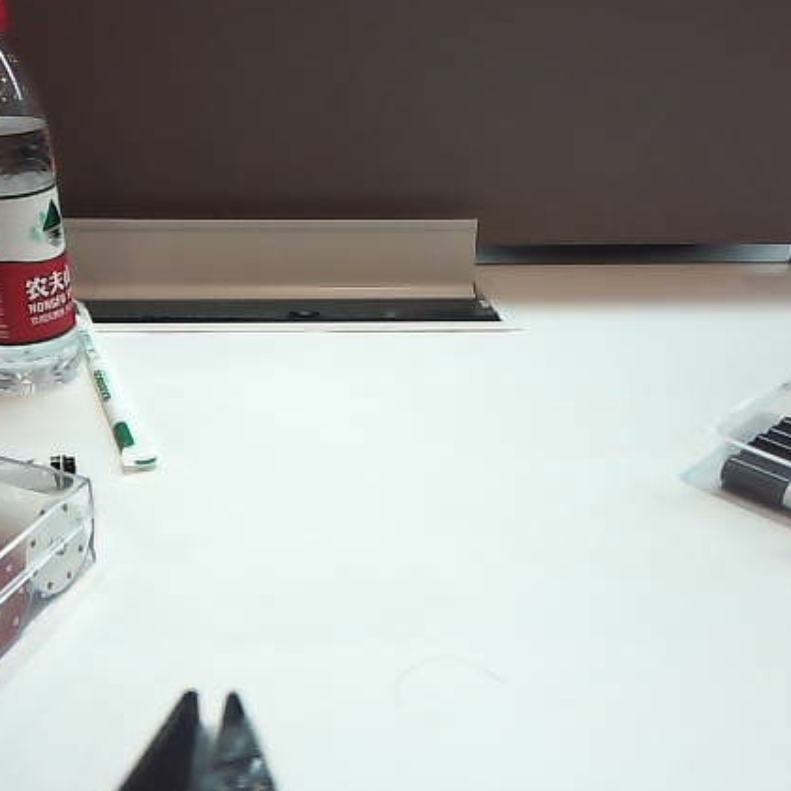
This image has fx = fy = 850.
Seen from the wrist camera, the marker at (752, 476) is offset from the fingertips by 23.7 centimetres right.
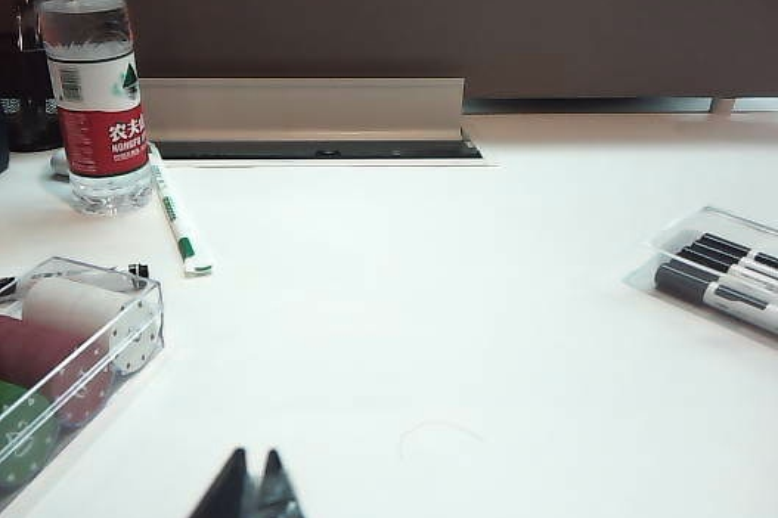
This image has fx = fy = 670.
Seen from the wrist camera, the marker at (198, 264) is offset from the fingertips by 7.5 centimetres left.
